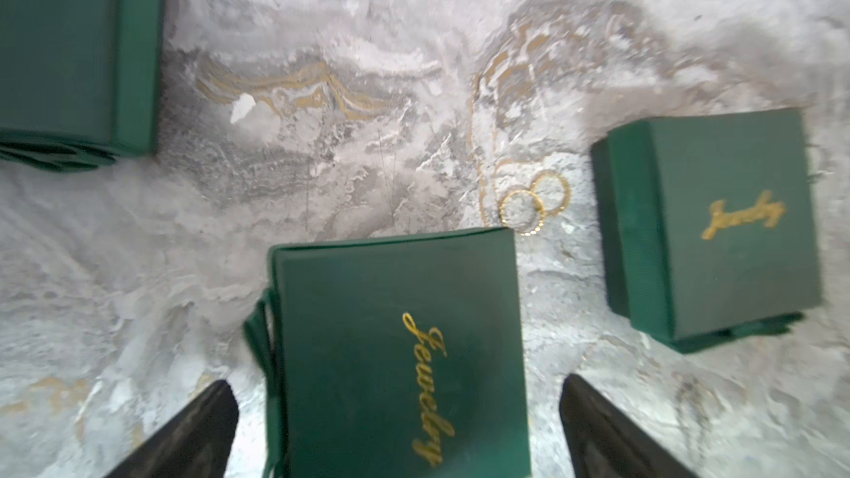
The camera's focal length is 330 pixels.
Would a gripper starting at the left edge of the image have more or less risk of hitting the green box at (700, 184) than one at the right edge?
less
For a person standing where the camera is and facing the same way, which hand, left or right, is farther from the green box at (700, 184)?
left
